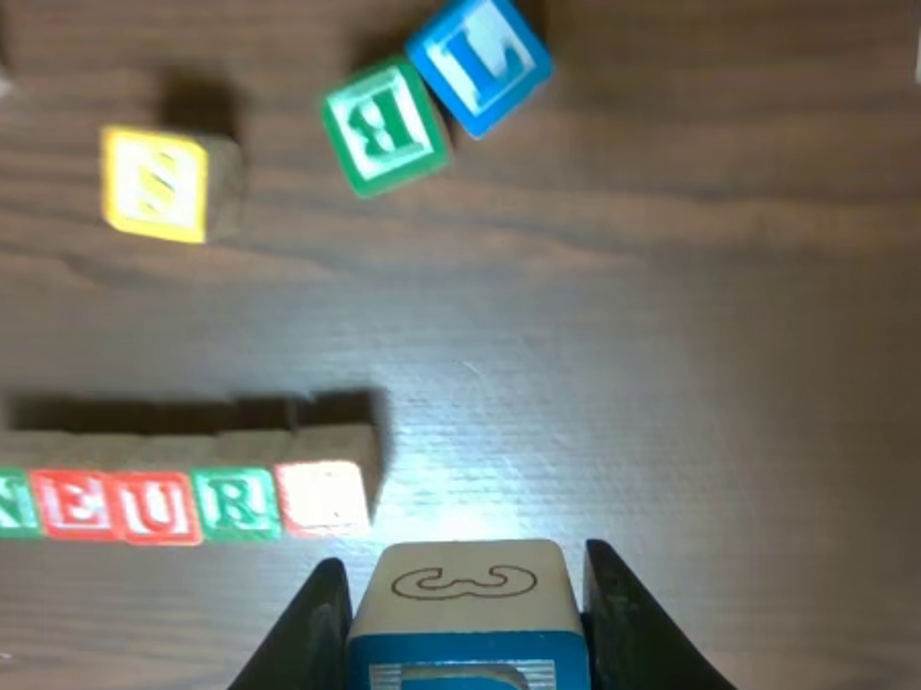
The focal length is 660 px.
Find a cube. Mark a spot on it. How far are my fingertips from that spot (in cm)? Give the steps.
Where the fingertips would meet: at (444, 605), depth: about 9.5 cm
Cube: at (467, 650), depth: about 7.9 cm
Ahead = object depth - fingertip depth = 7.9 - 9.5 = -1.6 cm
Right of the fingertips: about 0.3 cm
Down from the fingertips: about 0.0 cm
Distance = sqrt(ahead^2 + right^2 + down^2) = sqrt((-1.6)^2 + 0.3^2 + 0.0^2) = 1.6 cm
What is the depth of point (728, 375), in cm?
23.8
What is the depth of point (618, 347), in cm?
23.7
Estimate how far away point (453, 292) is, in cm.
23.5
